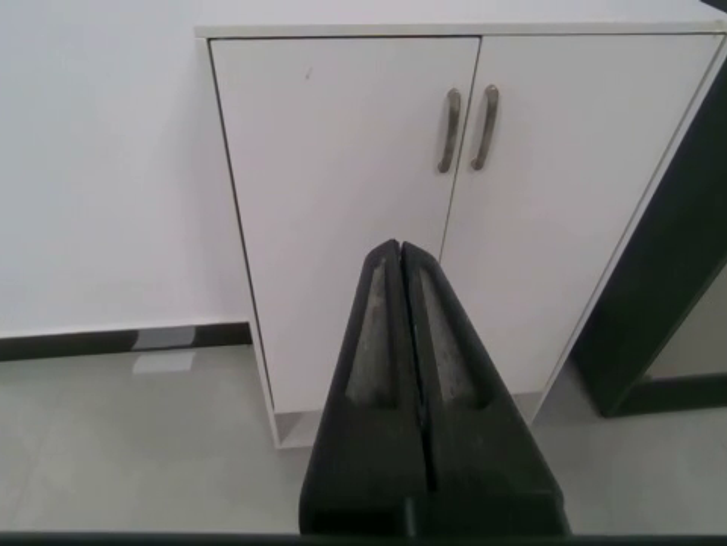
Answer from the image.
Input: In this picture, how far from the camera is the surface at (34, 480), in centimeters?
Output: The surface at (34, 480) sits about 89.8 cm away.
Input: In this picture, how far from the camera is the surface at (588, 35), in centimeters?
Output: The surface at (588, 35) sits about 53.2 cm away.
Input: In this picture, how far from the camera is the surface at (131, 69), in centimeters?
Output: The surface at (131, 69) sits about 71.1 cm away.
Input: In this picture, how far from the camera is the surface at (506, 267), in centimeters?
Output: The surface at (506, 267) sits about 76.3 cm away.
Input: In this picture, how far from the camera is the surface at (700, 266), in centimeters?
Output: The surface at (700, 266) sits about 87.2 cm away.
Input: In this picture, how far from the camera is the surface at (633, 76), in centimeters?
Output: The surface at (633, 76) sits about 57.3 cm away.
